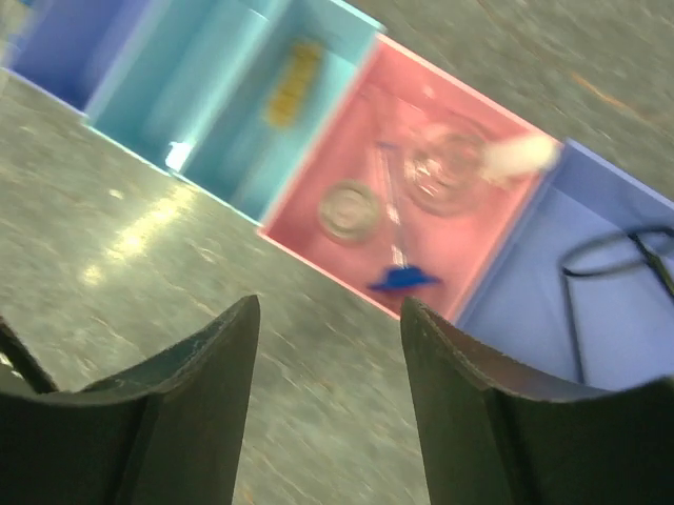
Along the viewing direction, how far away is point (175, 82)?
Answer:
about 35.9 cm
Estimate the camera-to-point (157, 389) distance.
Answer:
about 7.2 cm
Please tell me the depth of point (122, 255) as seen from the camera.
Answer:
about 36.6 cm
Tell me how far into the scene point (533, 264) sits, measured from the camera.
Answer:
about 35.9 cm
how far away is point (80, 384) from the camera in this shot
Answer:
about 36.6 cm
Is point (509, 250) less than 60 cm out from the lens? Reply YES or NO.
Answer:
YES
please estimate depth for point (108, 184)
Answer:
about 36.6 cm
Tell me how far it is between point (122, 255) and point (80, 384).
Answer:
about 12.3 cm
